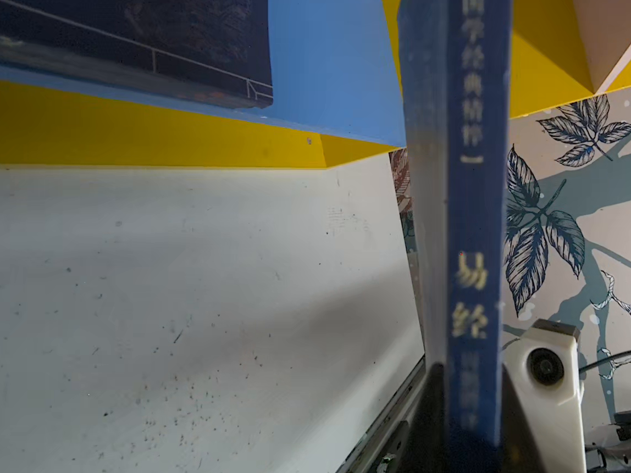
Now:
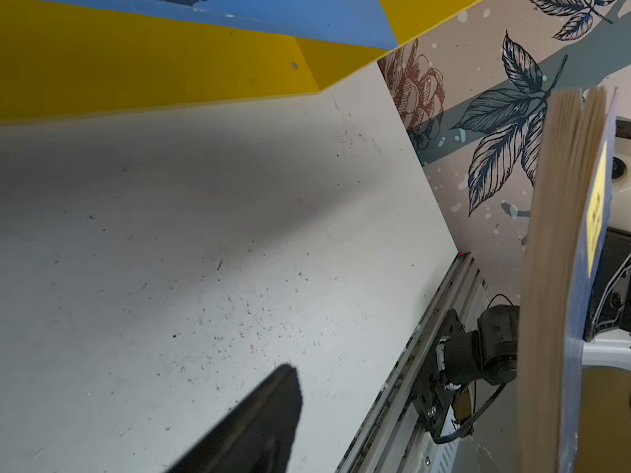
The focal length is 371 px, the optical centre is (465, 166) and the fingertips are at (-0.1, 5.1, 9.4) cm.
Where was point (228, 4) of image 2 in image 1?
[267, 111]
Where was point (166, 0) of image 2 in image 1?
[211, 105]
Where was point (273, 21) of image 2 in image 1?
[302, 123]
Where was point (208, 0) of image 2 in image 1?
[249, 108]
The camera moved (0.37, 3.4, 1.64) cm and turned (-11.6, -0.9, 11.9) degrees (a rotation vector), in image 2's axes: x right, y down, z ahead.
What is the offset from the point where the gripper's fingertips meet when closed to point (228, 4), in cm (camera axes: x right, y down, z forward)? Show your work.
In image 1: (267, 111)
Lens distortion: small, but non-square pixels can throw off triangulation
Depth by eye ≈ 22.6 cm
Right of the camera ≈ -14.4 cm
Down from the camera ≈ -9.3 cm
From the fingertips = (right, down, depth) − fingertips = (-14.4, -9.3, 22.6) − (-0.1, 5.1, 9.4) = (-14.3, -14.4, 13.2) cm
Would the fingertips close on that exact spot? no
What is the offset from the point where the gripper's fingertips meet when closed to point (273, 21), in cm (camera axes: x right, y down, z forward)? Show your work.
In image 1: (302, 123)
Lens distortion: small, but non-square pixels can throw off triangulation
Depth by eye ≈ 26.1 cm
Right of the camera ≈ -13.5 cm
Down from the camera ≈ -9.6 cm
From the fingertips = (right, down, depth) − fingertips = (-13.5, -9.6, 26.1) − (-0.1, 5.1, 9.4) = (-13.4, -14.7, 16.7) cm
Would the fingertips close on that exact spot? no
